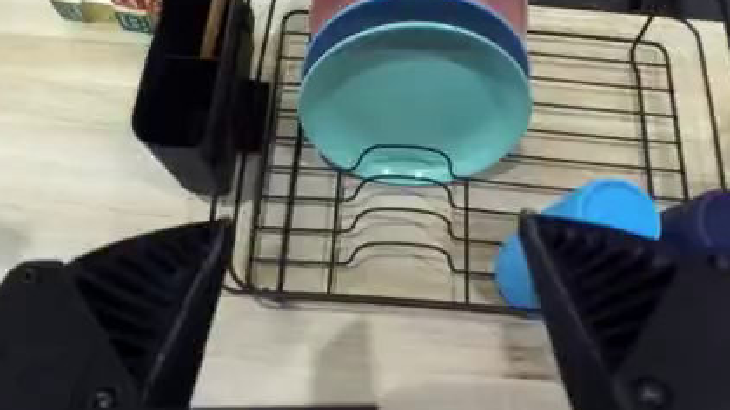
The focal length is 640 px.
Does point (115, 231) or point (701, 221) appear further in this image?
point (115, 231)

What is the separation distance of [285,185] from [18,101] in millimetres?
253

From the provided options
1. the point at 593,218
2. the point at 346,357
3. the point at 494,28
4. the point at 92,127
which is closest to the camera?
the point at 593,218

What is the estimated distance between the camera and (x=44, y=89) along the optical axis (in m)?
0.569

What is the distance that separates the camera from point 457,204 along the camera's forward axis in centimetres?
55.0

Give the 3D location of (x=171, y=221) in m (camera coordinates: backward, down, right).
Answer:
(-0.530, 0.013, -0.161)

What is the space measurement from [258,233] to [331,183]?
0.076m

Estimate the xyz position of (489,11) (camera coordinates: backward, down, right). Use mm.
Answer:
(-429, -133, 85)

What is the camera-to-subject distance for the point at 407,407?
0.490 metres

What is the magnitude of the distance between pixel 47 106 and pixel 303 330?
30.5 centimetres

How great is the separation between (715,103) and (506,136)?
9.50 inches

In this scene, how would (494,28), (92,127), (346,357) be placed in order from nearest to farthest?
(494,28) < (346,357) < (92,127)

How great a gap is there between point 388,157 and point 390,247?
0.076 m

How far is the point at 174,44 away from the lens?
19.35 inches

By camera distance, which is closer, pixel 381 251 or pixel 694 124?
pixel 381 251

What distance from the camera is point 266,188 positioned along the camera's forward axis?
54.6cm

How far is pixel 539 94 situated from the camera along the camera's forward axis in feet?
1.932

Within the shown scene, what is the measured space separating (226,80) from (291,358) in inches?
8.55

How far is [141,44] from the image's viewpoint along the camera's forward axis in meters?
0.589

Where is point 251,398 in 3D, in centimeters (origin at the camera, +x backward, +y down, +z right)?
(-48.7, 14.6, -8.6)

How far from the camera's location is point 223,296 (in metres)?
0.510

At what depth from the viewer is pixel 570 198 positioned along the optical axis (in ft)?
1.288

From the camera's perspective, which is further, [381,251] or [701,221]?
[381,251]
